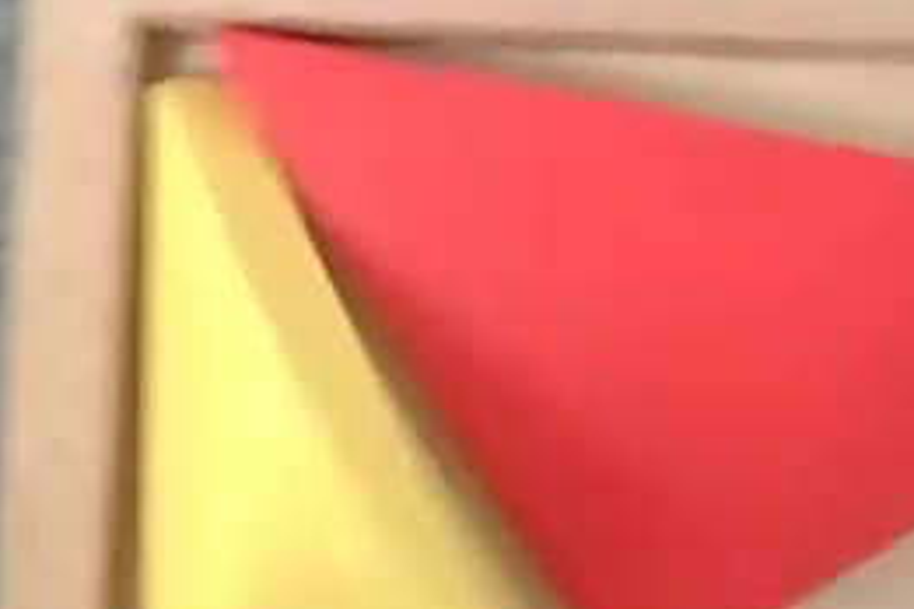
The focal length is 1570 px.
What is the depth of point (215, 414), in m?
0.14
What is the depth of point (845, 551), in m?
0.13
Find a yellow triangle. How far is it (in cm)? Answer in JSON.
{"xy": [281, 579], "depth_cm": 12.6}
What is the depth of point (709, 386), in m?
0.13
